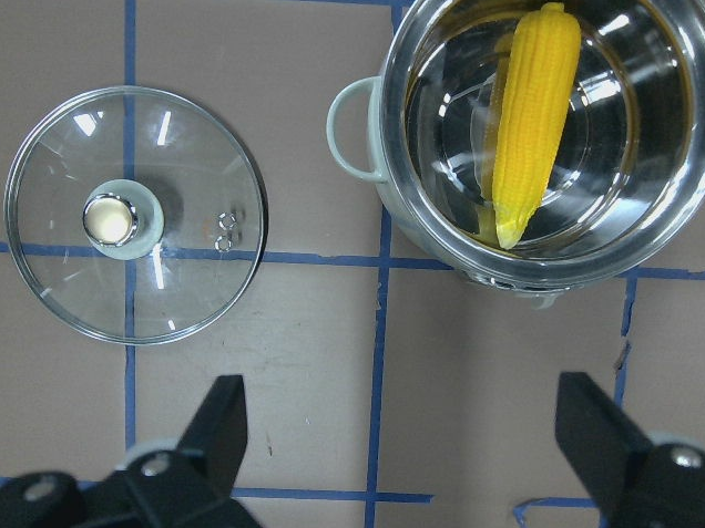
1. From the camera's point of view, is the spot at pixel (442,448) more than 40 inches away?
no
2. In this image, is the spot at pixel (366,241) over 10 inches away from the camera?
yes
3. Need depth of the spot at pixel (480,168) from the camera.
17.4 inches
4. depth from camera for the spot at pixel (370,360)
19.2 inches
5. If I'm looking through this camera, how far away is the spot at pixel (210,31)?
18.2 inches
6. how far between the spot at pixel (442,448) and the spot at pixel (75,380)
13.9 inches
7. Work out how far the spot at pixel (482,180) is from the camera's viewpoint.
17.4 inches
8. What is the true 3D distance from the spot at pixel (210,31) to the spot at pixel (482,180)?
10.9 inches
